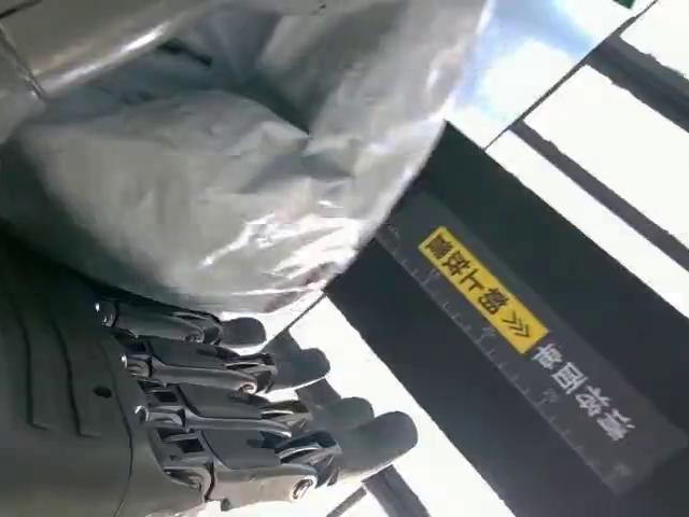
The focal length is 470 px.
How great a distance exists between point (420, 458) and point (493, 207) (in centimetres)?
227.9

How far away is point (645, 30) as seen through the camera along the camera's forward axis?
7.658 feet

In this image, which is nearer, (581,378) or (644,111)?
(581,378)

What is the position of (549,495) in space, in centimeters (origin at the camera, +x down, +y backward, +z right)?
(12.5, -25.2, 10.7)

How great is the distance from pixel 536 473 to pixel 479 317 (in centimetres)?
8.7

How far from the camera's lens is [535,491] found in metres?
0.25

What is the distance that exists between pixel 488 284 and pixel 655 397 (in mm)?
98

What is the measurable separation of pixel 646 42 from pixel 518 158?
29.81 inches

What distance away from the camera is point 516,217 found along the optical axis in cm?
28.9

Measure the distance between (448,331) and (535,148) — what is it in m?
2.41

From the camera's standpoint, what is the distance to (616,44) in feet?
7.49

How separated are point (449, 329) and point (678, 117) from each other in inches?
99.73

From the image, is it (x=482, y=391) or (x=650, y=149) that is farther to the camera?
(x=650, y=149)

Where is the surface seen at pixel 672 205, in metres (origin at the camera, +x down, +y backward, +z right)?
(-0.247, -2.291, 1.514)

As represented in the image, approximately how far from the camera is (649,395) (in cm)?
25.2

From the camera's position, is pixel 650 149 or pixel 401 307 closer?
pixel 401 307

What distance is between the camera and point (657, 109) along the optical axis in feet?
7.56

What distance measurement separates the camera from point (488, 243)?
0.950ft

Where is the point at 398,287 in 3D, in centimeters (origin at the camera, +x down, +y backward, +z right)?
(1.8, -29.7, 3.3)

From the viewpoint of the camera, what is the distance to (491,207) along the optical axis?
0.965 feet

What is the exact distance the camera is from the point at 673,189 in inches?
90.31
